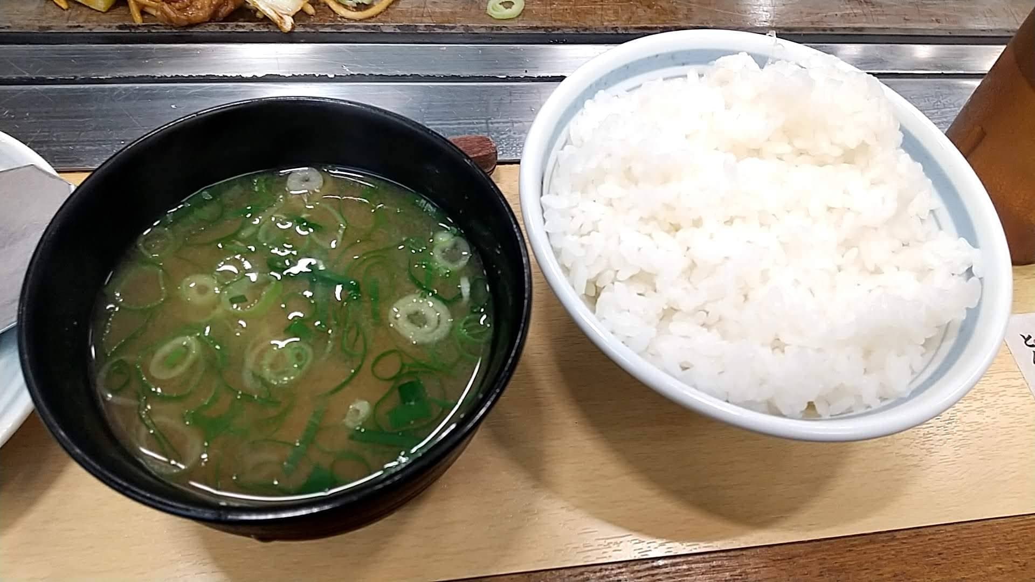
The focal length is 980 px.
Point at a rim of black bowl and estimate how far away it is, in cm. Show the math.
Location: (308, 502)
Edges: (39, 411), (531, 287)
Apparent size = √((531 - 39)² + (411 - 287)²) = 507 px
True size ≈ 10.2 cm
Distance from the camera = focal length · true size / apparent size = 980 · 10.2 / 507 = 19.7 cm
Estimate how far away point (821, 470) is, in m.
0.27
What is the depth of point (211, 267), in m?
0.26
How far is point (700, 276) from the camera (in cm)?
25.6
